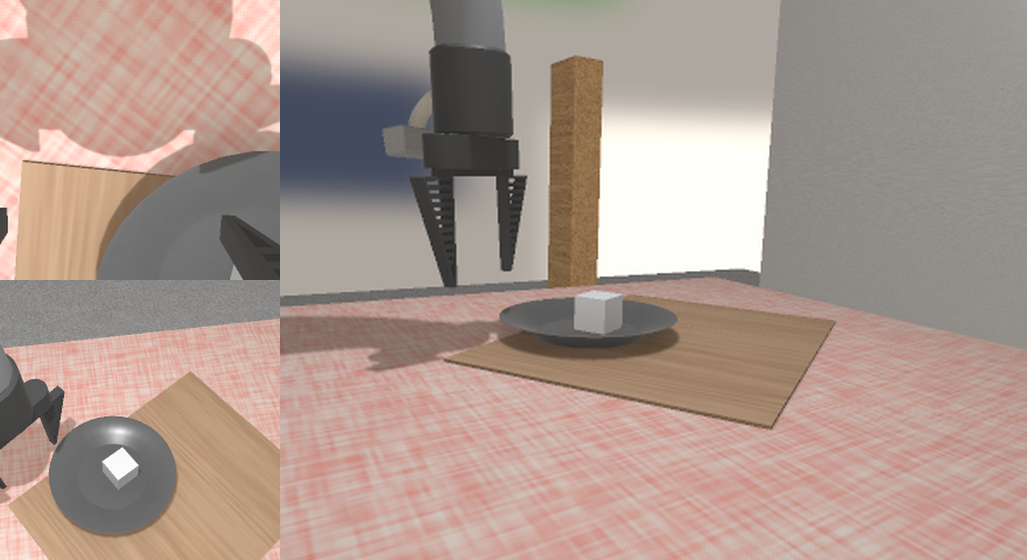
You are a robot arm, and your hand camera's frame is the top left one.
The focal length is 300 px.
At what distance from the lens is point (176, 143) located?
0.176 m

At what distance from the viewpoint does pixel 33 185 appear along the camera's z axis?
6.69 inches

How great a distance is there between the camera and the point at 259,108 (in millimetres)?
177

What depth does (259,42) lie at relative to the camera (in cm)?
16.7

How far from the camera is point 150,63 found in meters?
0.163

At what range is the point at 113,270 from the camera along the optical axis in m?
0.169

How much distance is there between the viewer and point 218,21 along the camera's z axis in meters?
0.161

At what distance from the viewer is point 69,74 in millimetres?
159

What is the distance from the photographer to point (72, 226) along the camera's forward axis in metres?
0.179

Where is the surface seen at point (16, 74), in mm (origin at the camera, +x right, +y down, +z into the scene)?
(-67, -36, 155)
